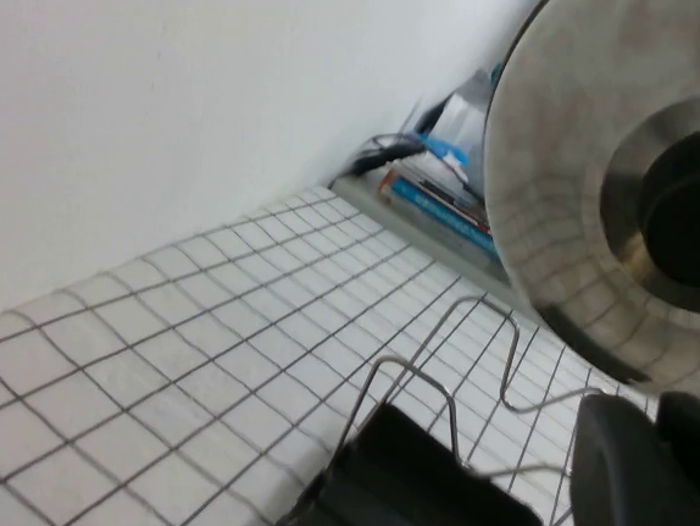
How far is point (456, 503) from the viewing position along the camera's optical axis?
49.7cm

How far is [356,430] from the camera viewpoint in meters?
0.546

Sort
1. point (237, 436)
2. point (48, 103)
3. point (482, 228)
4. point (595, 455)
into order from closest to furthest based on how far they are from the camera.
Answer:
point (595, 455) < point (48, 103) < point (237, 436) < point (482, 228)

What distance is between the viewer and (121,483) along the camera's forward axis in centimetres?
40.7

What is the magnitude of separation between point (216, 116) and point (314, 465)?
26.2 centimetres

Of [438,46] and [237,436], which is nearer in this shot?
[237,436]

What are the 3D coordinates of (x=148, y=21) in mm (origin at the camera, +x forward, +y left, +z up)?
(407, 110, 132)

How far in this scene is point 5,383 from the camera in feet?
1.378

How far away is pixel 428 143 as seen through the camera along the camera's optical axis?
1144 millimetres

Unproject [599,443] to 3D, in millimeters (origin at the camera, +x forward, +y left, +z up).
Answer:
(97, -33, -24)

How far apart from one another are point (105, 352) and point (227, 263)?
0.632ft

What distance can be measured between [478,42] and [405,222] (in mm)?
402

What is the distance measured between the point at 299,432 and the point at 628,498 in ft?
1.467

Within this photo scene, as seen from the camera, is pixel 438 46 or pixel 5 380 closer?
pixel 5 380

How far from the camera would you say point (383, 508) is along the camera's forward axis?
47.8cm

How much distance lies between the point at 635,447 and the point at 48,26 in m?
0.335

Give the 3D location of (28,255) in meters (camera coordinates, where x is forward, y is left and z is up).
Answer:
(0.452, 0.195, 0.004)

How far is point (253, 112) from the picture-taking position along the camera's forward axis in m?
0.600

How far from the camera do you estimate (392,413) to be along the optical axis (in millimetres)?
503

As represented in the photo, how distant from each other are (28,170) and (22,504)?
0.173 m

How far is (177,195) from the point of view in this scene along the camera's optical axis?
576mm

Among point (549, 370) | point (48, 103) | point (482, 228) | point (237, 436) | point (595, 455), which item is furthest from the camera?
point (482, 228)

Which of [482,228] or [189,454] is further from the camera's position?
[482,228]
